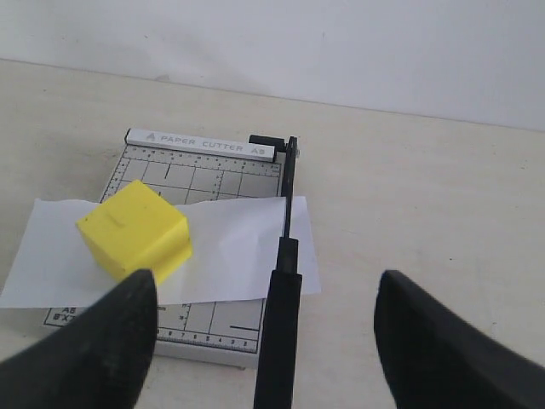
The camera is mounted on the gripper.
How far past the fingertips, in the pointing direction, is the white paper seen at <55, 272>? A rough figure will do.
22 centimetres
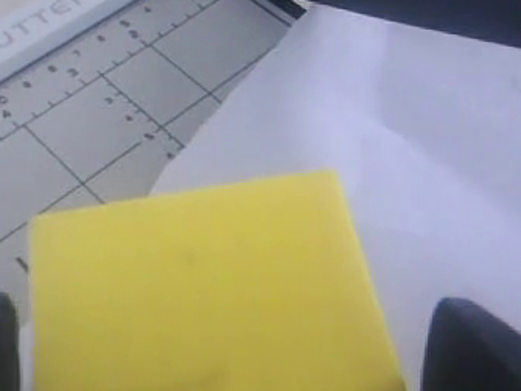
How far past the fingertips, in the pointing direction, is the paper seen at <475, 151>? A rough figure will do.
10 centimetres
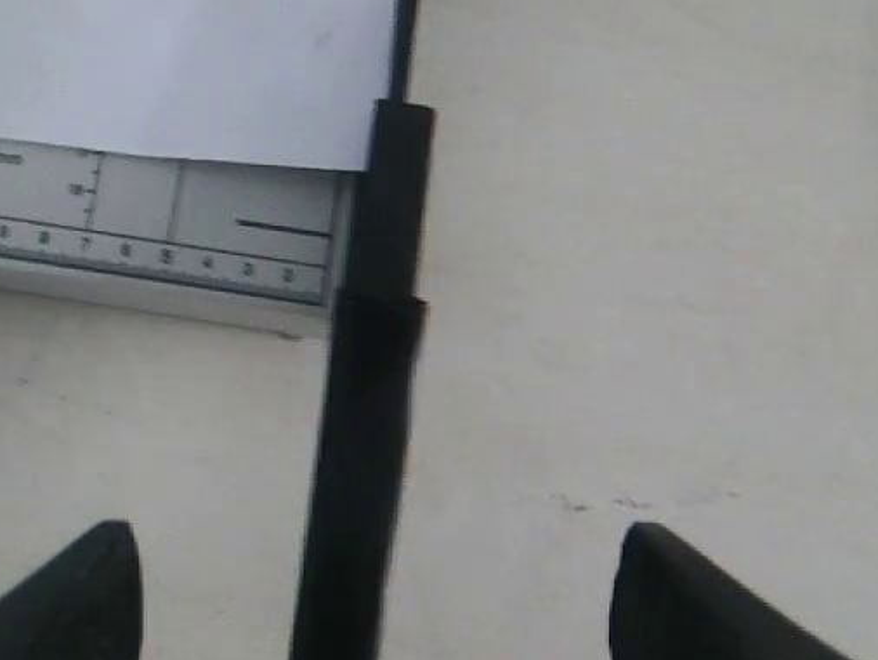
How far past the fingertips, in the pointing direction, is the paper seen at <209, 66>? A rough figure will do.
13 centimetres
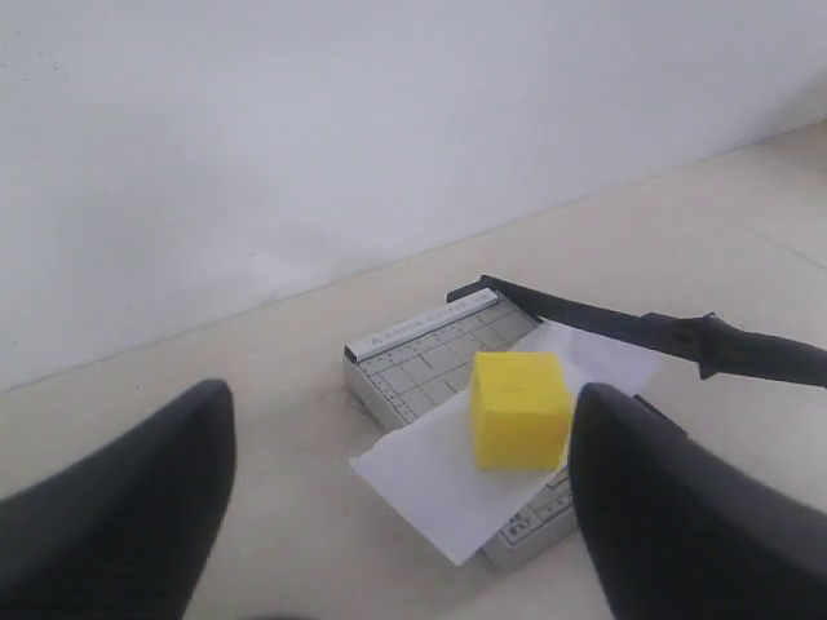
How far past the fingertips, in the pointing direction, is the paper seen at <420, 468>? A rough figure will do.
28 centimetres
